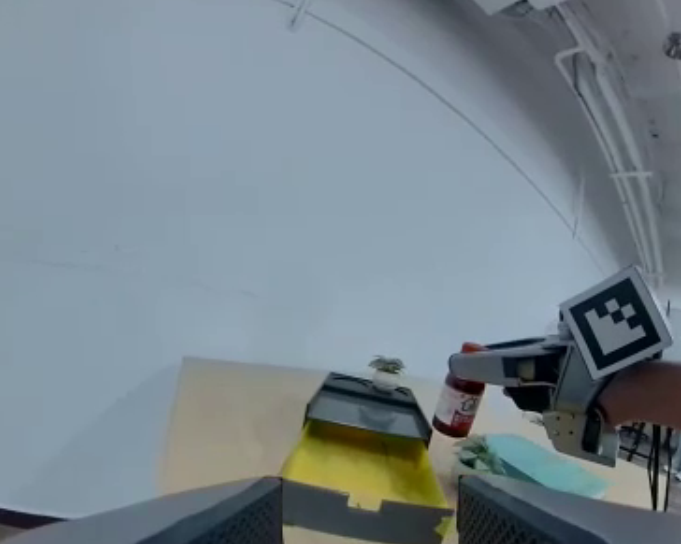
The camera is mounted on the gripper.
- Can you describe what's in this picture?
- A hand-held gripper with a black and white marker holds up a bottle over a table with small plants and an open container, in front of a plain pale wall.
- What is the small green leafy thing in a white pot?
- A potted plant
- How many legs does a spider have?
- Eight
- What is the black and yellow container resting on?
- The black and yellow container is on a light-coloured table.
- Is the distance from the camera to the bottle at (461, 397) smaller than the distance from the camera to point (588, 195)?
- yes
